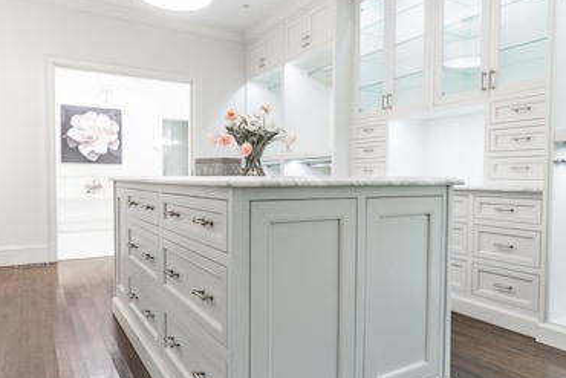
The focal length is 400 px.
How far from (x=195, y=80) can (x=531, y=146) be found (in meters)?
3.75

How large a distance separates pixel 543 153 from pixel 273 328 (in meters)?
2.04

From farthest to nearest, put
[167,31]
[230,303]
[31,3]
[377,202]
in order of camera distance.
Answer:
[167,31]
[31,3]
[377,202]
[230,303]

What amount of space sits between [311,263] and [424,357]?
2.22 feet

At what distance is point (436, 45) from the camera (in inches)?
119

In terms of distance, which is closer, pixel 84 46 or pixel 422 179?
pixel 422 179

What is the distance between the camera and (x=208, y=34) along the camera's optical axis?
5.01 metres

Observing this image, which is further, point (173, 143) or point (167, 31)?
point (173, 143)

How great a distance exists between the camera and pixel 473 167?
3188 millimetres

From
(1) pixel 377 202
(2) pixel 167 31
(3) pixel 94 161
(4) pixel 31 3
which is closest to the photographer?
(1) pixel 377 202

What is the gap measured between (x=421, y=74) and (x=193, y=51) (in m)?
2.93

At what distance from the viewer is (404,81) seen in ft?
11.0

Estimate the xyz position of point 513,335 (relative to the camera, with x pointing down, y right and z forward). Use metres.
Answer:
(0.86, 1.33, 2.38)

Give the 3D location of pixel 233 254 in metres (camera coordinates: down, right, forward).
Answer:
(0.18, -0.14, 1.08)

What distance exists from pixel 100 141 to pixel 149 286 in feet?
19.2

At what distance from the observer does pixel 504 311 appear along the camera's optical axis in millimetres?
2506

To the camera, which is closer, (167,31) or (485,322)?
(485,322)

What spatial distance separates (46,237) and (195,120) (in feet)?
7.07

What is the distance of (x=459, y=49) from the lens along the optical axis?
293cm

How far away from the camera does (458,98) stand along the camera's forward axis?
2.89 meters

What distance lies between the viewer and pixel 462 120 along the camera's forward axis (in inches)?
128

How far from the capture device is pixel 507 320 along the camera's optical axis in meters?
2.48

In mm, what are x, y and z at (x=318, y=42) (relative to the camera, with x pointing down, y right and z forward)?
(-1461, 345, 4030)
